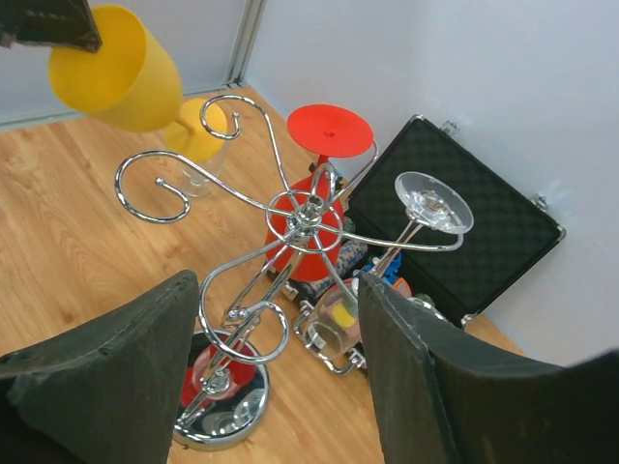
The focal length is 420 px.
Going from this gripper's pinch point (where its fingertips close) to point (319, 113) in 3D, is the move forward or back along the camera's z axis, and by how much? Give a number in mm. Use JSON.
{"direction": "forward", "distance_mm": 221}

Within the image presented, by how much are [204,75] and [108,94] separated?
68.9 cm

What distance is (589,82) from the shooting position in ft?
1.892

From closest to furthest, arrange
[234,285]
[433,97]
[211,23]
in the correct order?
[234,285] → [433,97] → [211,23]

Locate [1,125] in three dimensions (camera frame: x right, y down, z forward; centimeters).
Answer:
(-51.0, -17.7, 66.1)

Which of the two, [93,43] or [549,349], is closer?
[93,43]

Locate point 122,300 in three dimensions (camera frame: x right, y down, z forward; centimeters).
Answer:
(-24.7, 9.0, 53.7)

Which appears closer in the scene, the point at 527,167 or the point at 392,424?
the point at 392,424

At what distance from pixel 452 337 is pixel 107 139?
748mm

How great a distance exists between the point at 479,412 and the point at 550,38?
687 mm

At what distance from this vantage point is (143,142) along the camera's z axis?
2.404ft

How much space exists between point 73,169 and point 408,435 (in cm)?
69.0

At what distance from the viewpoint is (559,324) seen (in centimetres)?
71.1

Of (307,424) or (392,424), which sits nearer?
(392,424)

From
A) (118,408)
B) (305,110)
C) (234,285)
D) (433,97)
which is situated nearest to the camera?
(118,408)

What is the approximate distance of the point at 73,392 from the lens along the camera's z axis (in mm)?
66

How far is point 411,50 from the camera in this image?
717mm

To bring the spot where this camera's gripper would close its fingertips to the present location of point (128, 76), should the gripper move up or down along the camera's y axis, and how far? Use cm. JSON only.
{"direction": "up", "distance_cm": 14.2}

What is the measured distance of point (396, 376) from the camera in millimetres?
98

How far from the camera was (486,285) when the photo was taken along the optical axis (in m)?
0.699

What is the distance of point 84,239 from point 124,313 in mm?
543

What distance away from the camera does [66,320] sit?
19.40 inches

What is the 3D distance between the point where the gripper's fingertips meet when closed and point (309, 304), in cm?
46.5

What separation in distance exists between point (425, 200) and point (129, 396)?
0.280m

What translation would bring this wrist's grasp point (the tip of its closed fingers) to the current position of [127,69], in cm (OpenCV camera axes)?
(-13.5, -14.7, 17.5)

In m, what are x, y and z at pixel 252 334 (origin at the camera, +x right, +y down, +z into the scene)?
(-0.080, 0.144, 0.580)

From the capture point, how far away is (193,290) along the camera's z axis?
137 mm
